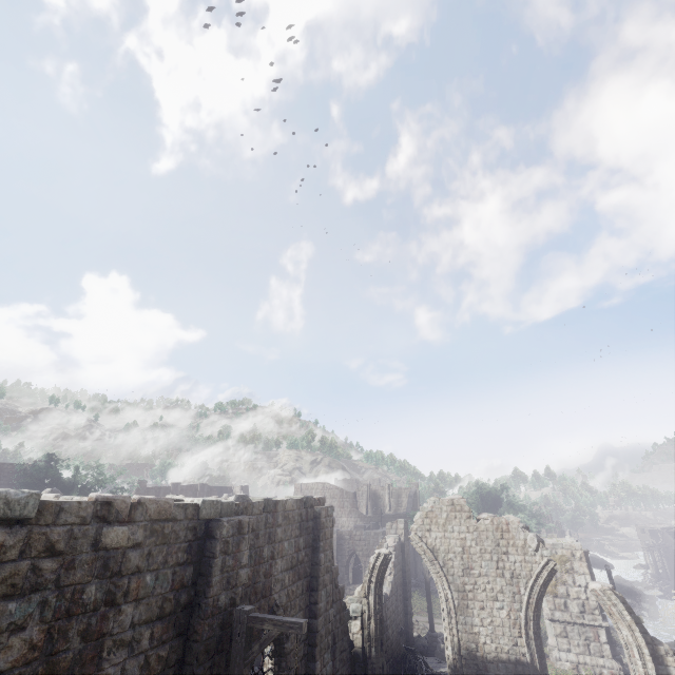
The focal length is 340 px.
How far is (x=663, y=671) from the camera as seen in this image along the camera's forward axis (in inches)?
422

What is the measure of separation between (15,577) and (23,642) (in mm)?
897

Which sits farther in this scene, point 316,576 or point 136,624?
point 316,576

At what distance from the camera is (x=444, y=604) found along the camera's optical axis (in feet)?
44.5

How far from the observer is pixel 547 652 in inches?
810

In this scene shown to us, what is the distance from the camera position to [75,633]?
16.9 ft

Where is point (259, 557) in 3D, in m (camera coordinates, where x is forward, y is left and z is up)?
(9.33, 2.14, -6.08)

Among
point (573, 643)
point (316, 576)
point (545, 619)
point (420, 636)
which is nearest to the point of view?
point (316, 576)

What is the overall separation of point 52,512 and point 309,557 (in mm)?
8957

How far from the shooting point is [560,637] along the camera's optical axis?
1920cm

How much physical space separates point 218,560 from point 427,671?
15.9 metres

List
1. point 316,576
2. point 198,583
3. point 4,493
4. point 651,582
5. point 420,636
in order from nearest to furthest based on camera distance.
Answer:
point 4,493 < point 198,583 < point 316,576 < point 420,636 < point 651,582

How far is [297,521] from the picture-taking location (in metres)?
11.4

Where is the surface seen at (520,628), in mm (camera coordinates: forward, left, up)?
(12383, -6714, -10661)

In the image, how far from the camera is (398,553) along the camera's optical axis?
73.0ft

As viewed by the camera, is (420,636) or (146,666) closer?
(146,666)

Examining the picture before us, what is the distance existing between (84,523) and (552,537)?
106 ft

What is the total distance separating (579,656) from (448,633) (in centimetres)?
1217

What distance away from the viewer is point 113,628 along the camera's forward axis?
5.66 meters

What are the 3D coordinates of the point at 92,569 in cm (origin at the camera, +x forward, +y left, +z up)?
(547, 397, -375)

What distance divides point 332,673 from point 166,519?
10.3m

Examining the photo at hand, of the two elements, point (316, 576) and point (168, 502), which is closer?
point (168, 502)

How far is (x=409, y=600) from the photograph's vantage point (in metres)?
22.2
